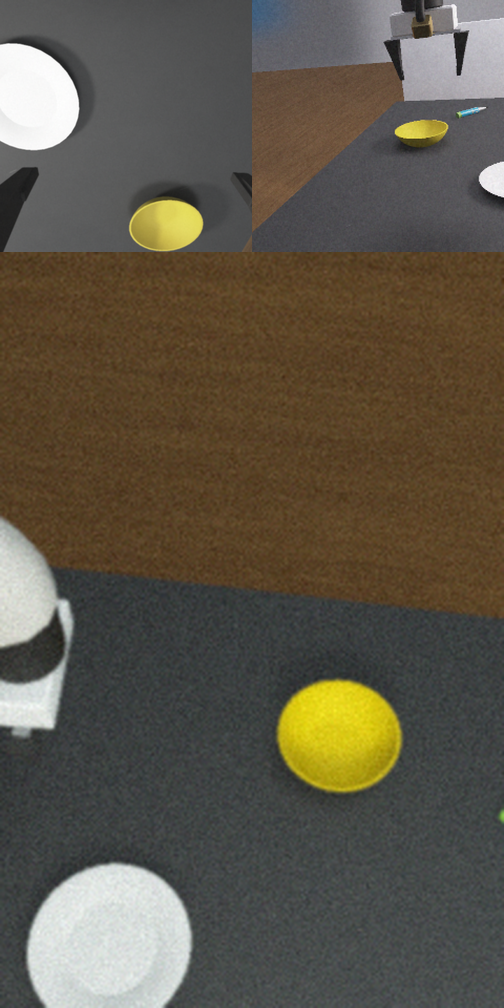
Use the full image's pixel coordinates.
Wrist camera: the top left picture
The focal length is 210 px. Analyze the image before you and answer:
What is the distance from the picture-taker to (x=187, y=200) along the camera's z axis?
0.42 metres

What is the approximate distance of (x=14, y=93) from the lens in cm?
31.4

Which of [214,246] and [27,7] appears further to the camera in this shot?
[214,246]

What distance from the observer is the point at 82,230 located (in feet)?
1.49

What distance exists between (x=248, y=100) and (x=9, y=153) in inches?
15.97

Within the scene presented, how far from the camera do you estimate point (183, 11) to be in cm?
27.8

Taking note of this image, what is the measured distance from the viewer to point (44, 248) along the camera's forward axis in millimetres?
478

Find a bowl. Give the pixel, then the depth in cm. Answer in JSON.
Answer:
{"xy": [165, 224], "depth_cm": 44.4}

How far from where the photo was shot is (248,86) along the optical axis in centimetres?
32.4

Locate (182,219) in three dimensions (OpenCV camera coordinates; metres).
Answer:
(0.113, 0.188, 0.433)

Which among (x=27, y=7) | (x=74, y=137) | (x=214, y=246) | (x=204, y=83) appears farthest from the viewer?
(x=214, y=246)

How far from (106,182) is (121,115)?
13.9 cm

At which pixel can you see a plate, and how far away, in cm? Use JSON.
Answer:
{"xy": [22, 96], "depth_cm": 31.7}

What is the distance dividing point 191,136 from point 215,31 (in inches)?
6.30

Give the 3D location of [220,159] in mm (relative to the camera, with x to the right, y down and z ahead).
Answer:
(167, 60, 381)

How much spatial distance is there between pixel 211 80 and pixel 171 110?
7.3 cm

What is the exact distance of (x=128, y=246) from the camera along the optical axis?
1.570 feet

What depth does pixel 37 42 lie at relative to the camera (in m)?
0.29

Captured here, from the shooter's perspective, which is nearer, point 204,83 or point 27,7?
point 27,7
